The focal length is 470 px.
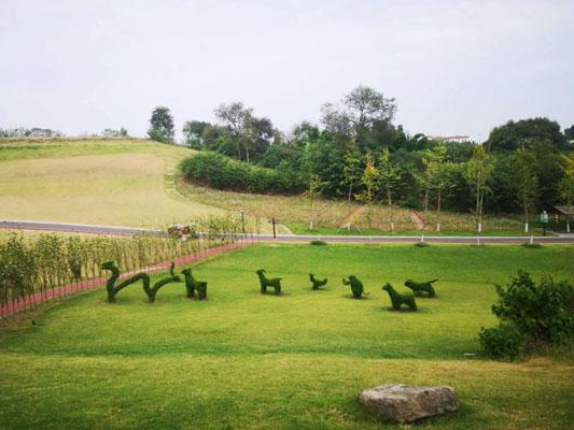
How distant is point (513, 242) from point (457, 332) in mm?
30715

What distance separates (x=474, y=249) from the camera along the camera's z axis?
39.2 metres

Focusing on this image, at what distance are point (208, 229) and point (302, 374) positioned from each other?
3377 cm

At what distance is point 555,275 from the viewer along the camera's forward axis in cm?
3116

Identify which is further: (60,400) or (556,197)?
(556,197)

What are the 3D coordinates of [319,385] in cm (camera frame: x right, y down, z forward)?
(79, 417, 1143)

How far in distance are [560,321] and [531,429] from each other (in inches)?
311

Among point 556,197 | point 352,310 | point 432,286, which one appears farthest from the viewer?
point 556,197

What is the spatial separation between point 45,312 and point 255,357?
42.0ft

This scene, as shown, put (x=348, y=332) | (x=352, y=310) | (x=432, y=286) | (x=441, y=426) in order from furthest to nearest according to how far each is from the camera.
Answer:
(x=432, y=286)
(x=352, y=310)
(x=348, y=332)
(x=441, y=426)

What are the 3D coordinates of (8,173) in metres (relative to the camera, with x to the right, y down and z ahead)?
(-46.42, -6.90, 78.27)

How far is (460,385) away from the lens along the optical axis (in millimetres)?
11304

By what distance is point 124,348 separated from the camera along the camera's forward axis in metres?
16.0

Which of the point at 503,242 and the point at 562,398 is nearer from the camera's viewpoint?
the point at 562,398

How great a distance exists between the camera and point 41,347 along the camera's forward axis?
16785 millimetres

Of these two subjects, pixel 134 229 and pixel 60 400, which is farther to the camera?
pixel 134 229

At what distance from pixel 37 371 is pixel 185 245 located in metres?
25.4

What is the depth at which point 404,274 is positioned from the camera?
32.9m

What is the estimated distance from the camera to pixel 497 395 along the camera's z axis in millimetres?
10543

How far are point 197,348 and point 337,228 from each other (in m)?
38.5

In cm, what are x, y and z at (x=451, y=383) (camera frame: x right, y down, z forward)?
(406, 415, 1152)

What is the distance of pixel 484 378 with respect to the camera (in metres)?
11.8

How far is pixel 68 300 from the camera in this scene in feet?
79.8
